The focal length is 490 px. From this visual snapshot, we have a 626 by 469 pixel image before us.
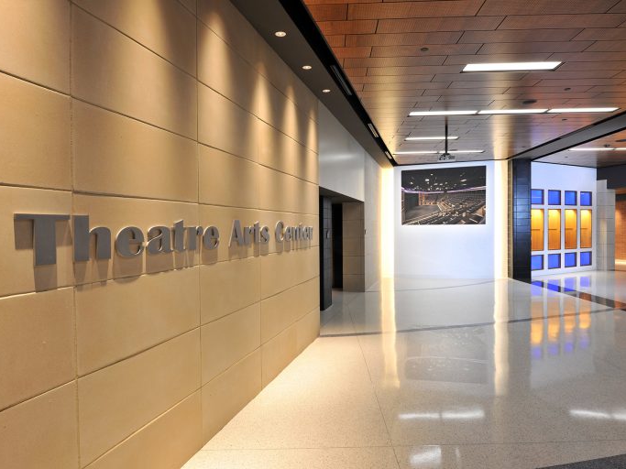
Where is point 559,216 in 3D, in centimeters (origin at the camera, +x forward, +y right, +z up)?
(2001, 1009, 73)

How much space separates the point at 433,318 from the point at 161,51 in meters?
8.17

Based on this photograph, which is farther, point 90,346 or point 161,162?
point 161,162

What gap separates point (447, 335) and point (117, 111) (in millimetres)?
6971

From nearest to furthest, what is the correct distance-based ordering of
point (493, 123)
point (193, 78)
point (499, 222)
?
point (193, 78), point (493, 123), point (499, 222)

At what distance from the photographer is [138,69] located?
127 inches

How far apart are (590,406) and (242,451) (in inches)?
140

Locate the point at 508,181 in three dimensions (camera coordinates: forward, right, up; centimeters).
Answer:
(1801, 719, 194)

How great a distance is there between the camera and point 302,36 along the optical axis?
566 cm

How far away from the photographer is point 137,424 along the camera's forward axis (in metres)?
3.18

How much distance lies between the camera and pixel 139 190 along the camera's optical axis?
322 centimetres

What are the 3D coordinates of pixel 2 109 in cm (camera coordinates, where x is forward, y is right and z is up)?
(217, -138, 56)

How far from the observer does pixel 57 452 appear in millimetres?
2471

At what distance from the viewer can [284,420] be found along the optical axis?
4707mm

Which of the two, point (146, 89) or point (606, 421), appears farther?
point (606, 421)

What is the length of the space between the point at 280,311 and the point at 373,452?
2.53 m

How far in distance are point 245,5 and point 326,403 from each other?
13.6 ft

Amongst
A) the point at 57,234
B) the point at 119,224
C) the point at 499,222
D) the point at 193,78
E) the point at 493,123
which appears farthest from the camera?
the point at 499,222

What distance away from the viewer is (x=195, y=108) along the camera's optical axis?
4015 mm

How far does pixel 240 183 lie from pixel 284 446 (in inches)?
98.8

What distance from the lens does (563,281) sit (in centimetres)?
1701

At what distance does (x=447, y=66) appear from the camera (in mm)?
7095

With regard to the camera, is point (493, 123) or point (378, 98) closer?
point (378, 98)
